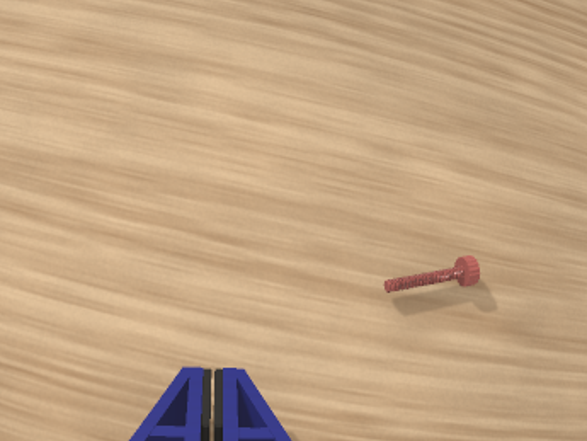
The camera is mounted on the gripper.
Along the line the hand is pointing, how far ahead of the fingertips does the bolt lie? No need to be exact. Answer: Approx. 0.02m
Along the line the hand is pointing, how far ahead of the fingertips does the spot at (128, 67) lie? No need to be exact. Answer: Approx. 0.06m
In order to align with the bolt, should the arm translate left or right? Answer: Right
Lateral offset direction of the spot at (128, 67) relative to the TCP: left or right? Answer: Left
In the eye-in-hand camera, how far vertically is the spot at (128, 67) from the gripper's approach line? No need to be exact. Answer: 0.05m up
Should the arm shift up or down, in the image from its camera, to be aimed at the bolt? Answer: Up
